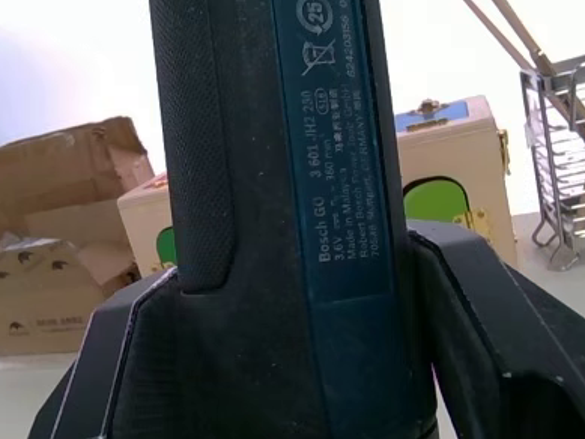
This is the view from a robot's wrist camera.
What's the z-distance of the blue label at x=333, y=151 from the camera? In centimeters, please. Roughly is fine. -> approx. 8 centimeters
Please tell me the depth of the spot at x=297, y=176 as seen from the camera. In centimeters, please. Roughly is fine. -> approx. 8 centimeters
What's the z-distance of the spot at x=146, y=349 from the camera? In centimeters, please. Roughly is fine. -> approx. 7 centimeters
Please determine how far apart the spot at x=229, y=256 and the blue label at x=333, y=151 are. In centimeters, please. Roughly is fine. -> approx. 2 centimeters
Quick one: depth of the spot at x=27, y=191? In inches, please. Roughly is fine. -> approx. 23 inches
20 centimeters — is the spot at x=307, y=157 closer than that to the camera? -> yes
